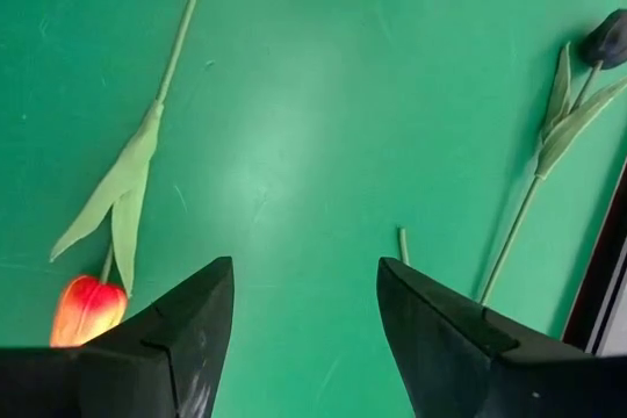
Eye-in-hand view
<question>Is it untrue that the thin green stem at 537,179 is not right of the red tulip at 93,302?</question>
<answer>yes</answer>
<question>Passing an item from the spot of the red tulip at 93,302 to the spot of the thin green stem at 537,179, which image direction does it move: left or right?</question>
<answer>right</answer>
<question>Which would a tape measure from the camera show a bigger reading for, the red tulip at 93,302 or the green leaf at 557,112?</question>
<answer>the green leaf</answer>
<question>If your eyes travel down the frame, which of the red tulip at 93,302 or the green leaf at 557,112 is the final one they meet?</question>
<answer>the red tulip</answer>
